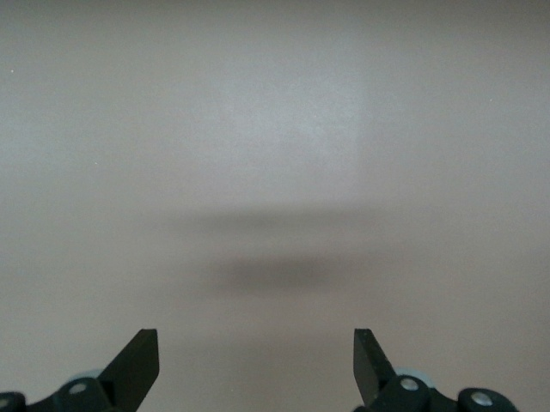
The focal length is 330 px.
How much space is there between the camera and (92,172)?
48.9 centimetres

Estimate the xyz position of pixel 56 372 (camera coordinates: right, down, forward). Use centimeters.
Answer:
(-35.7, 26.2, 53.3)

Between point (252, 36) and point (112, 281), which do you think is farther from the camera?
point (112, 281)

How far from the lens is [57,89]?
18.65 inches

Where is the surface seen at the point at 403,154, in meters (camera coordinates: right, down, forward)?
(0.179, -0.079, 0.473)

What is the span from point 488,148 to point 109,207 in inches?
21.93

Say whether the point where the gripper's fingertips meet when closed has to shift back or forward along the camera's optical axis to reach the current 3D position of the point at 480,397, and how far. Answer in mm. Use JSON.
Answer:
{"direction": "back", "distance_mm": 70}

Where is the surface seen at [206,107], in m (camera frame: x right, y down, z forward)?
(-0.101, -0.145, 0.472)

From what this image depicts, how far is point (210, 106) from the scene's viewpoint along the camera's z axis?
0.47m

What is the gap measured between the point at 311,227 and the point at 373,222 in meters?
0.09

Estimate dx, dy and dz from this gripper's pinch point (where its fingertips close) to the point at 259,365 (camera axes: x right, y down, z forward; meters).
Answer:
(-0.018, 0.183, 0.357)

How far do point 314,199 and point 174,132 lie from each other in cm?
22.4

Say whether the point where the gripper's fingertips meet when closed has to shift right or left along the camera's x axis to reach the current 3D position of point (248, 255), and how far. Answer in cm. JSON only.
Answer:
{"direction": "left", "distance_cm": 3.3}

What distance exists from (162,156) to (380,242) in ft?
1.12

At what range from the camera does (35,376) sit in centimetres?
53.5

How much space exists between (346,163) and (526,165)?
0.837ft

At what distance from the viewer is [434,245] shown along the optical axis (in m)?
0.49

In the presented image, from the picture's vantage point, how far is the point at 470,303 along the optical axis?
0.50 metres

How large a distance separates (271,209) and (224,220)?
71mm

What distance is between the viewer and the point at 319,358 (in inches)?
20.35

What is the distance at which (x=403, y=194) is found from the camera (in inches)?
18.92

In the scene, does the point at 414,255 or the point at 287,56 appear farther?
the point at 414,255

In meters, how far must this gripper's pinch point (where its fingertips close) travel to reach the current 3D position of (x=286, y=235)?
0.33

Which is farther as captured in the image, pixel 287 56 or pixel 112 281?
pixel 112 281

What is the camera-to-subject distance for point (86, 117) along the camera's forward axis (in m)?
0.48
